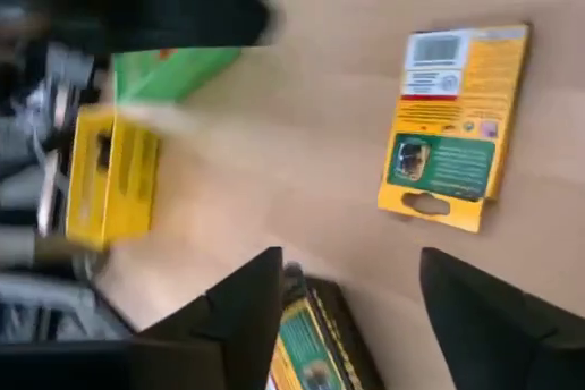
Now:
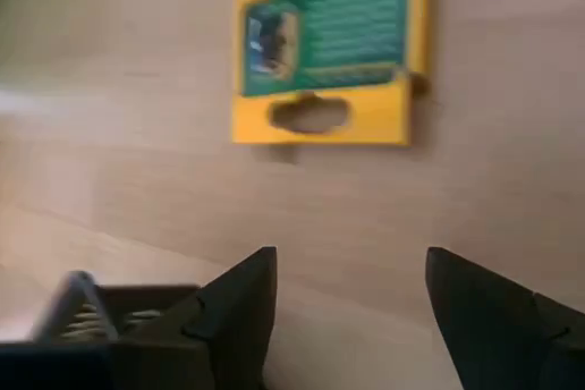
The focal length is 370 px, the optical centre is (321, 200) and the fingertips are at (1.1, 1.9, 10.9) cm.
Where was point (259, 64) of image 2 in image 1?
[401, 168]
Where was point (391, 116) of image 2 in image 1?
[471, 217]
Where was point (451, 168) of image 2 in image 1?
[500, 246]
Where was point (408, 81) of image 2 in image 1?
[485, 201]
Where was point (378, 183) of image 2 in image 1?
[456, 245]
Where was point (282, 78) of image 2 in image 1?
[414, 180]
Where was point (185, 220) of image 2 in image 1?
[332, 240]
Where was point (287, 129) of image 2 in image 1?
[411, 208]
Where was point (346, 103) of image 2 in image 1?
[446, 202]
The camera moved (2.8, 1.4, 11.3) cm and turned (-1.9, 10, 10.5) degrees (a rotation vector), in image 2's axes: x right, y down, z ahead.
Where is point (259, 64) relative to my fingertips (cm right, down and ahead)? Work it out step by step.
Same point in image 1: (401, 168)
Lens distortion: small
Without the rotation = (401, 168) rotated by (1.9, -10, -10.5) degrees = (328, 148)
Shift in y = 148 − 64 = 84 px
Pixels from centre = 148 − 200 = -52 px
Depth = (focal length × move down − pixels from centre × move ahead) / shift = (370 × 1.4 − (-52) × 11.3) / 84 = (518 − (-587.6)) / 84 = 1105.6 / 84 = 13.2 cm
Right of the camera = (x − centre x) × depth / focal length = (259 − 321) × 13.2 / 370 = -2.2 cm
Down from the camera = (y − centre y) × depth / focal length = (64 − 200) × 13.2 / 370 = -4.9 cm
From the fingertips = (right, down, depth) − fingertips = (-2.2, -4.9, 13.2) − (1.1, 1.9, 10.9) = (-3.3, -6.8, 2.3) cm
Between the fingers? no
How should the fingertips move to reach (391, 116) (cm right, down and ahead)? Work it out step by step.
Same point in image 1: (471, 217)
Lens distortion: small
Without the rotation = (471, 217) rotated by (1.9, -10, -10.5) degrees = (400, 184)
Shift in y = 184 − 116 = 68 px
Pixels from centre = 184 − 200 = -16 px
Depth = (focal length × move down − pixels from centre × move ahead) / shift = (370 × 1.4 − (-16) × 11.3) / 68 = (518 − (-180.8)) / 68 = 698.8 / 68 = 10.3 cm
Right of the camera = (x − centre x) × depth / focal length = (391 − 321) × 10.3 / 370 = 1.9 cm
Down from the camera = (y − centre y) × depth / focal length = (116 − 200) × 10.3 / 370 = -2.3 cm
From the fingertips = (right, down, depth) − fingertips = (1.9, -2.3, 10.3) − (1.1, 1.9, 10.9) = (0.8, -4.2, -0.6) cm
Between the fingers? no
